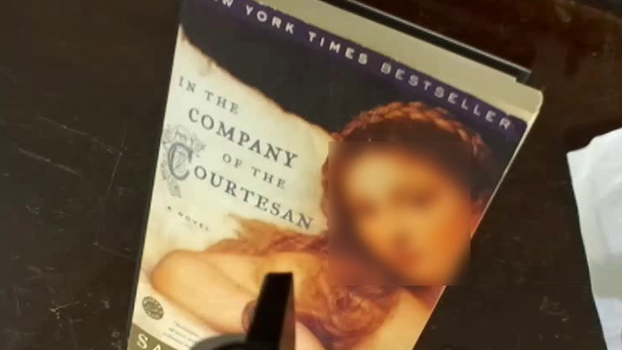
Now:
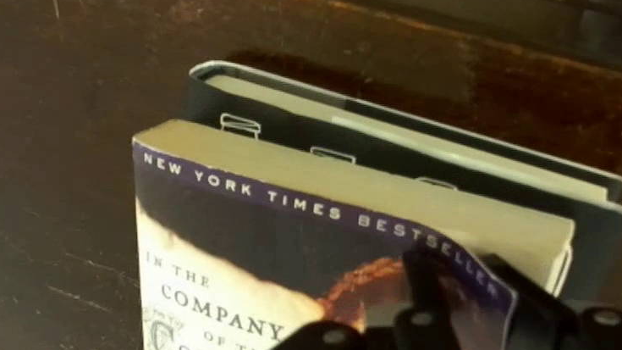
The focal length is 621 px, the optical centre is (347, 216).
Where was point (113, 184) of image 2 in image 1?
[98, 51]
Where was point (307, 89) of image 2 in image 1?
out of view
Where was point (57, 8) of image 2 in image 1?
out of view
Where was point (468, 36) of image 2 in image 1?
out of view
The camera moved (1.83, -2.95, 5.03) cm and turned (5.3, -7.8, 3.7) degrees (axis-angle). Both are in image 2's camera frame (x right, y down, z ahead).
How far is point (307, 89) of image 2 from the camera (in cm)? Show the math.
Match in image 1: out of view, so can't triangulate
Estimated depth ≈ 21.6 cm
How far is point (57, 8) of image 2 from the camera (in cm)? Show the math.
Match in image 1: out of view, so can't triangulate
Estimated depth ≈ 24.4 cm
